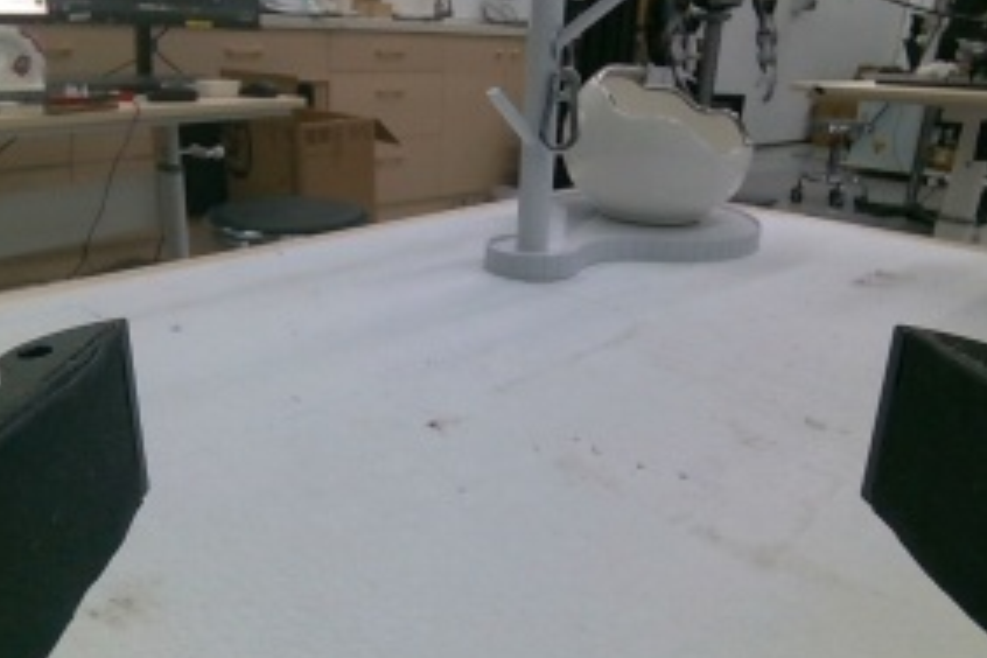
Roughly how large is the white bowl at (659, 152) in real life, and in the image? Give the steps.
Real span ≈ 12.0 cm
Edge pixels: (578, 121), (733, 195)
Span in pixels = √((733 − 578)² + (195 − 121)²) = 172 px
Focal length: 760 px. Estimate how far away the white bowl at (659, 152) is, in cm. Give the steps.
Distance from the camera = focal length × real span / span in pixels = 760 × 12.0 / 172 = 53.0 cm
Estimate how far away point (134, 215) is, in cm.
207.5
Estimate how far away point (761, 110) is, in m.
4.600
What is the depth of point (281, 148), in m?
2.295
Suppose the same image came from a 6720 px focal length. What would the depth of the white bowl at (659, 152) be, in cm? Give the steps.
Distance from the camera = focal length × real span / span in pixels = 6720 × 12.0 / 172 = 468.8 cm
